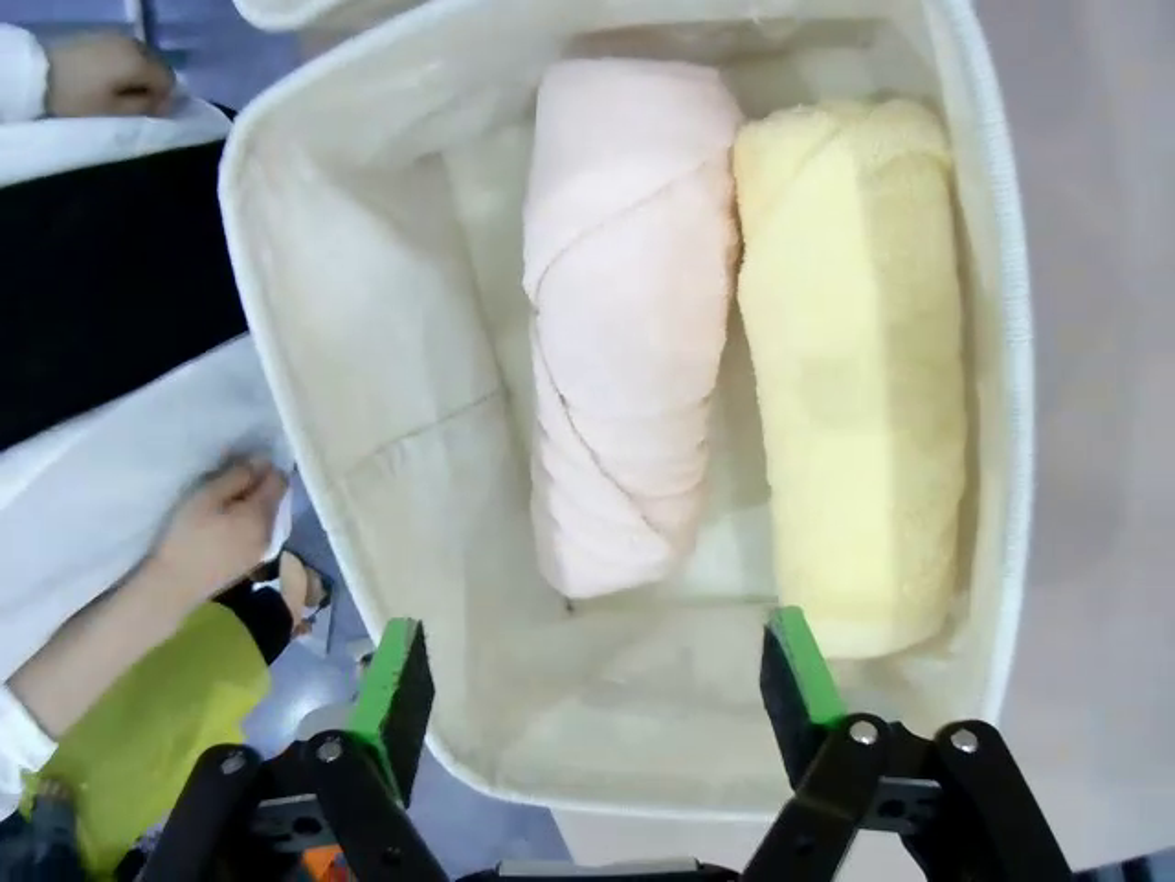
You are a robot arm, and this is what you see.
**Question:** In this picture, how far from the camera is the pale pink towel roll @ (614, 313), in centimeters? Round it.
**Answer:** 23 cm

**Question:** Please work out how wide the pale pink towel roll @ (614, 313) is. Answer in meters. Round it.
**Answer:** 0.07 m

